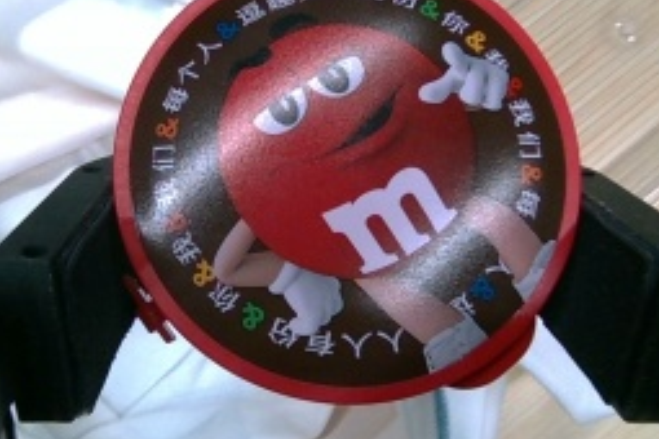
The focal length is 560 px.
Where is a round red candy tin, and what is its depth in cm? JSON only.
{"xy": [345, 158], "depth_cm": 8.4}
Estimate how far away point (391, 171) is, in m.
0.08
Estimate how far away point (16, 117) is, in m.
0.28
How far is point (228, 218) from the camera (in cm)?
8.3
